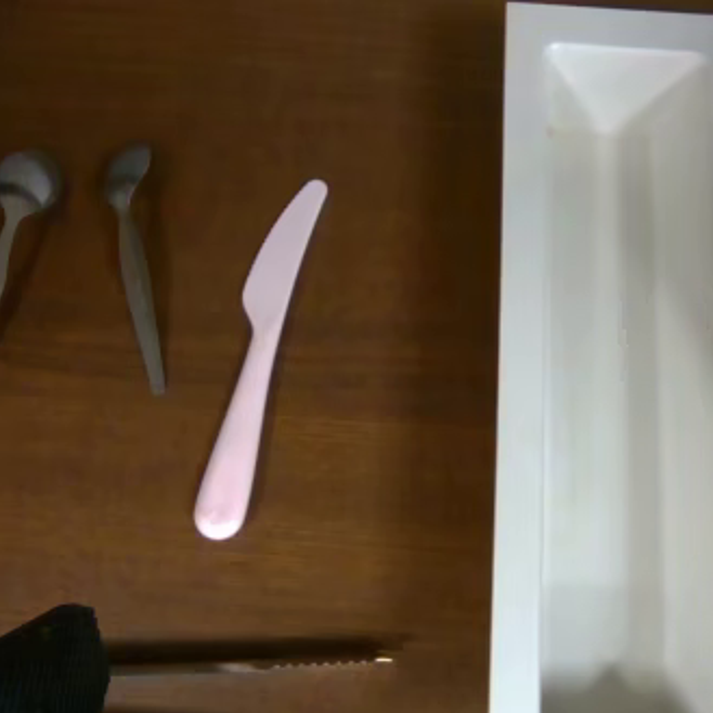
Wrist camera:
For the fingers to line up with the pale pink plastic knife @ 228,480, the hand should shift 9.0 centimetres left.
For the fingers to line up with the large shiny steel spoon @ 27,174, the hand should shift 19.5 centimetres left.
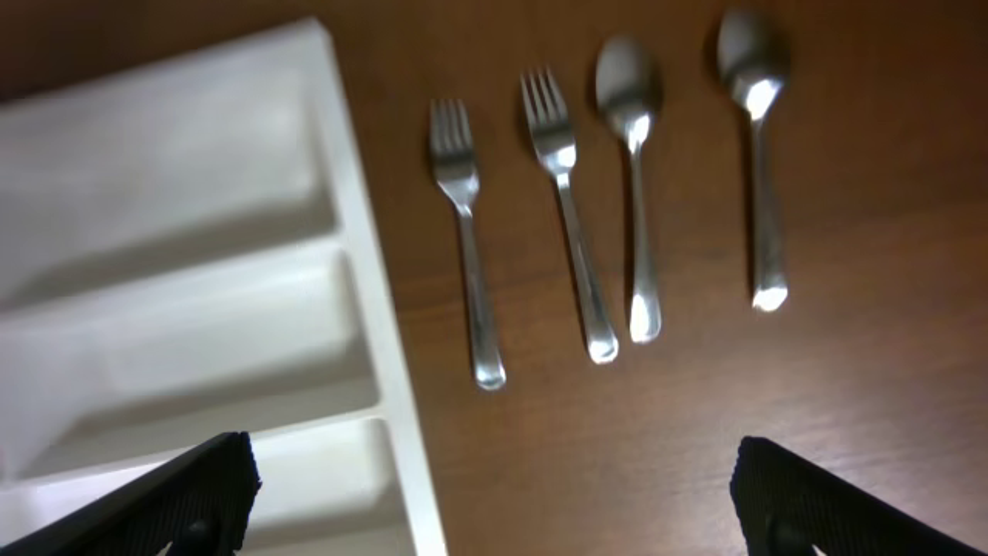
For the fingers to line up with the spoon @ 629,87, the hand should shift 8.6 centimetres right.
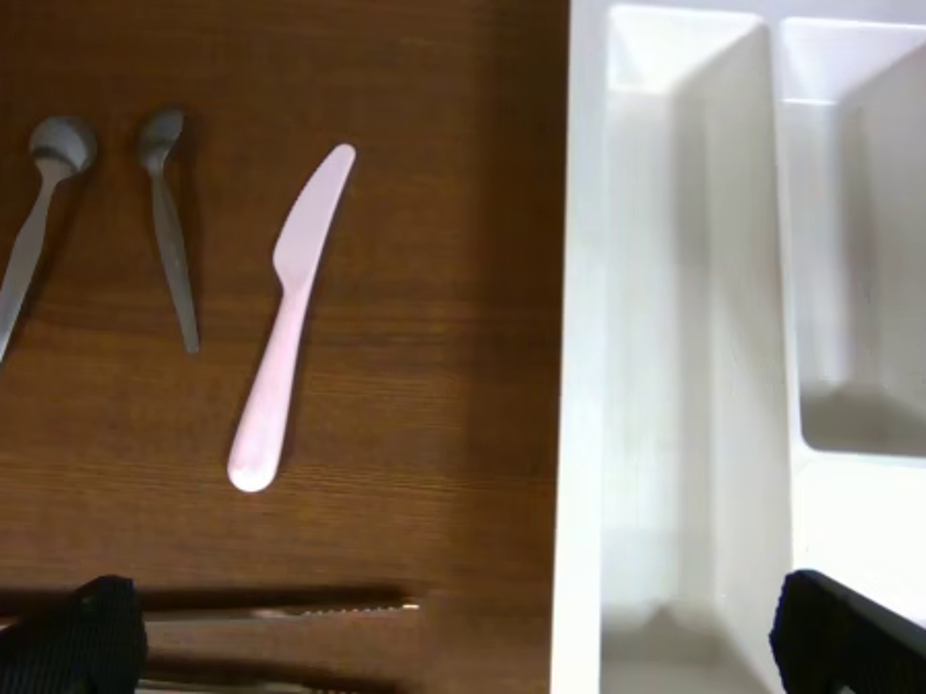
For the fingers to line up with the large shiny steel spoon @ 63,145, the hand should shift 19.4 centimetres left.
